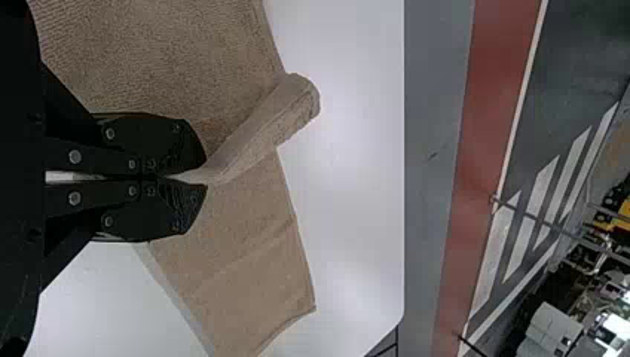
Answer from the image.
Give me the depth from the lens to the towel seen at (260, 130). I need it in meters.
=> 0.302 m
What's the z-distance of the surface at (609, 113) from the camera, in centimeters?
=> 462.8 cm
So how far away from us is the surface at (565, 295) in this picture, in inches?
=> 236.5 in
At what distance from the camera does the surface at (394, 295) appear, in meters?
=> 0.754 m
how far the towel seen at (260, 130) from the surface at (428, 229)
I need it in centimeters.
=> 250.5 cm
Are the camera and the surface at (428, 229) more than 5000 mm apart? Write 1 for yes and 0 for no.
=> 0
